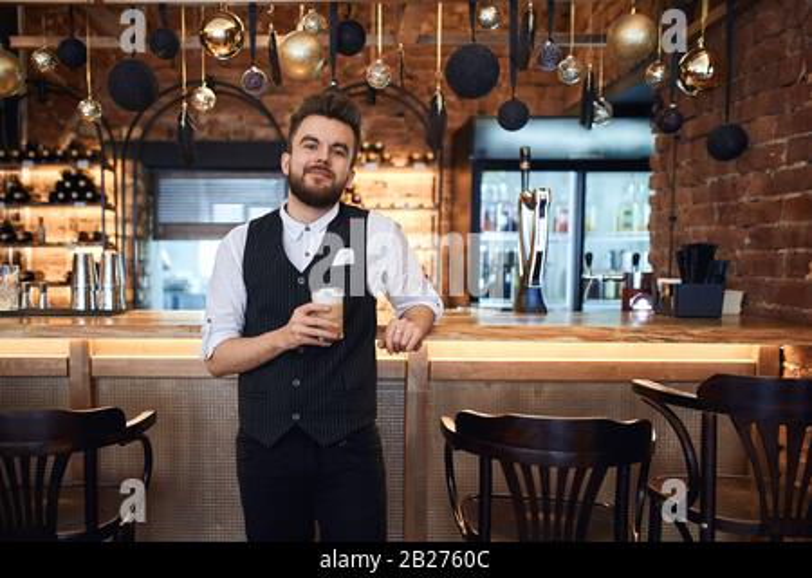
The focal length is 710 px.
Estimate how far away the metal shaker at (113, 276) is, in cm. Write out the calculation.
Edges: (110, 249), (112, 312)
Real span ≈ 24.6 cm
Span in pixels = √((112 - 110)² + (312 - 249)²) = 63 px
Distance from the camera = focal length × real span / span in pixels = 710 × 24.6 / 63 = 277.2 cm
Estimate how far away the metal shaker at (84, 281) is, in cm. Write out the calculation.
Edges: (84, 251), (84, 312)
Real span ≈ 23.7 cm
Span in pixels = 312 - 251 = 61 px
Distance from the camera = focal length × real span / span in pixels = 710 × 23.7 / 61 = 275.9 cm
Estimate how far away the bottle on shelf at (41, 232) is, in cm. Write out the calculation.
Edges: (41, 216), (41, 245)
Real span ≈ 22.1 cm
Span in pixels = 245 - 216 = 29 px
Distance from the camera = focal length × real span / span in pixels = 710 × 22.1 / 29 = 541.1 cm
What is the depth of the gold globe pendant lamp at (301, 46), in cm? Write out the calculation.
Edges: (299, 4), (311, 78)
Real span ≈ 30.5 cm
Span in pixels = √((311 - 299)² + (78 - 4)²) = 75 px
Distance from the camera = focal length × real span / span in pixels = 710 × 30.5 / 75 = 288.7 cm
